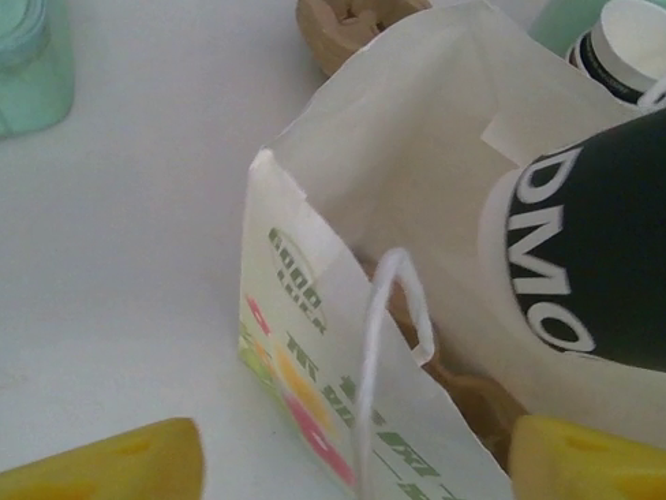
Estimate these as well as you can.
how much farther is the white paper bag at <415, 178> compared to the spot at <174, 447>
0.205 m

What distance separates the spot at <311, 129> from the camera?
0.178 m

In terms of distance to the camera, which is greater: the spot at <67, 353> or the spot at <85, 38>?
the spot at <85, 38>

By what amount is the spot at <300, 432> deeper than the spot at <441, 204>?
0.054 m

